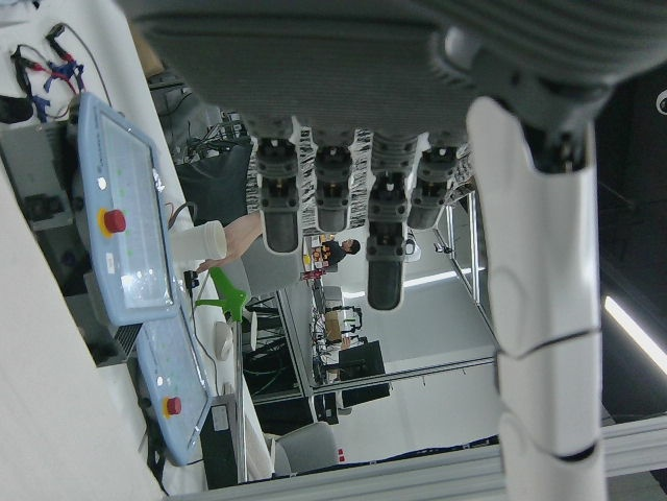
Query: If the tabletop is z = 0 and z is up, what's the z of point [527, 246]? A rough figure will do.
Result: 0.34 metres
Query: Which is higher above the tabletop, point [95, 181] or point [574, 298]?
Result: point [574, 298]
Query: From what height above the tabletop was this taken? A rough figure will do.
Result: 0.31 metres
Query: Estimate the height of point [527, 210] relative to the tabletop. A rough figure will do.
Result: 0.34 metres
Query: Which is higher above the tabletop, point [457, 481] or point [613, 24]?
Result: point [457, 481]
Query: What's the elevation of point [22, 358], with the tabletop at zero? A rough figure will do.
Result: 0.00 metres
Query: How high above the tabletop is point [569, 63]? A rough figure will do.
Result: 0.34 metres
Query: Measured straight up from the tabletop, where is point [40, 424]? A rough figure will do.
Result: 0.00 metres
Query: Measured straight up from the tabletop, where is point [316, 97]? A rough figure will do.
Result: 0.31 metres
